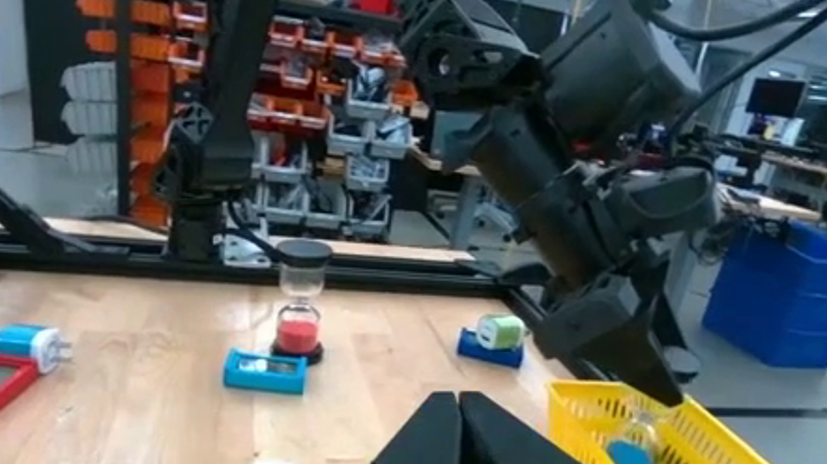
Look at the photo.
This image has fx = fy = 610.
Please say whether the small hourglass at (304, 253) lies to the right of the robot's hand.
No.
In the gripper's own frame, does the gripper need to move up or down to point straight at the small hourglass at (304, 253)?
down
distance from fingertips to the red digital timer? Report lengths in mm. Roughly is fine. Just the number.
418
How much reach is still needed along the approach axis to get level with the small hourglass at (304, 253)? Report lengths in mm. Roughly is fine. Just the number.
395
